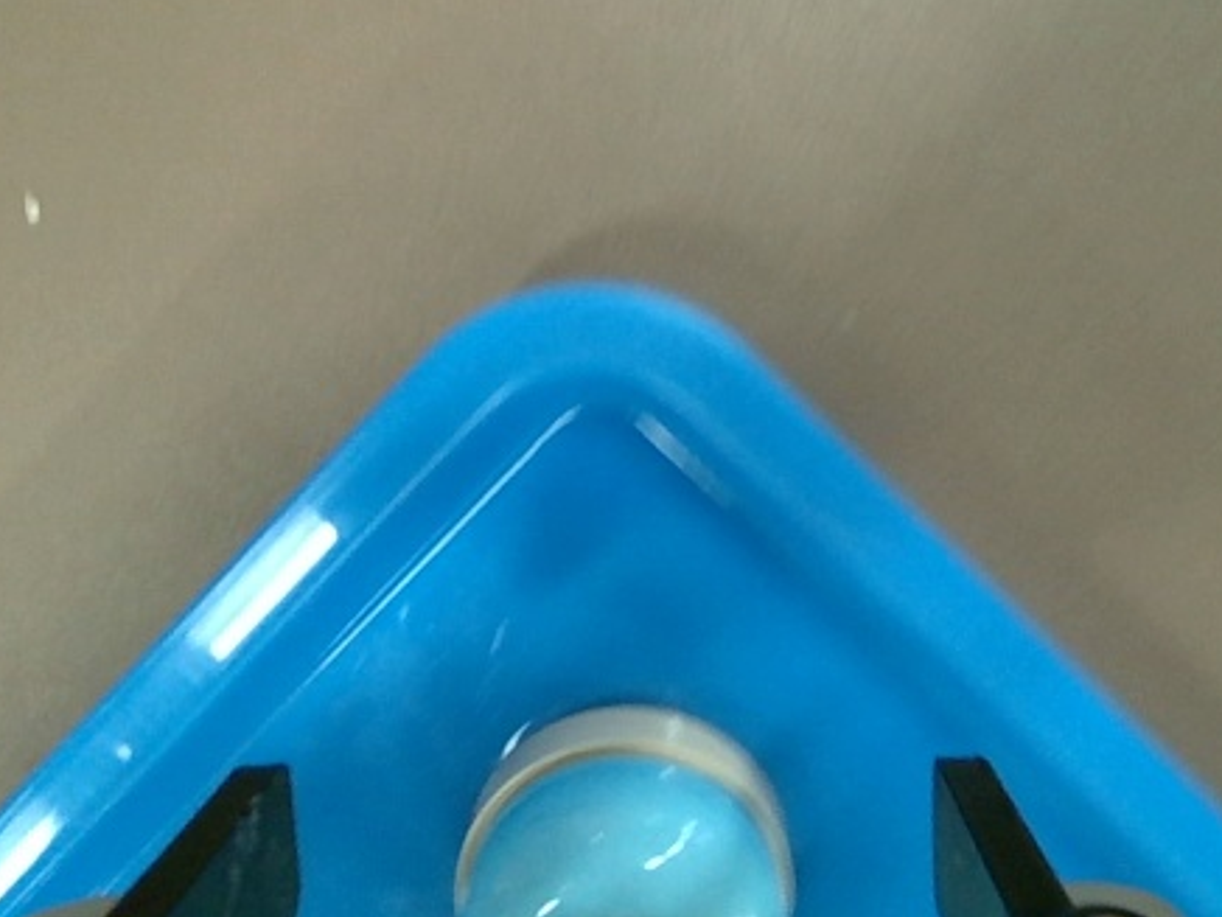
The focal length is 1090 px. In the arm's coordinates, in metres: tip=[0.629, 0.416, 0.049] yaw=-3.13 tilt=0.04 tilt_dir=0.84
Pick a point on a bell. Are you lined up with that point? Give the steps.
Bell: at (620, 887)
Spot straight below the gripper: (632, 661)
Gap right in the image ≈ 0.000 m
Gap up in the image ≈ -0.027 m
Image right, in the arm's axes = (cos(yaw), sin(yaw)) = (cos(-3.13), sin(-3.13)) = (-1.000, -0.012)
Image up, in the arm's axes = (-sin(yaw), cos(yaw)) = (0.012, -1.000)
Move = gap right · image right + gap up · image up = 0.000 · (-1.000, -0.012) + (-0.027) · (0.012, -1.000) = (0.000, 0.027) m
New position = tip + move = (0.629, 0.416) + (0.000, 0.027) = (0.629, 0.443) m
Length of the move = √(0.000² + 0.027²) = 0.027 m
Lined up (within 0.02 m)? 0.027 ≥ 0.02, so no
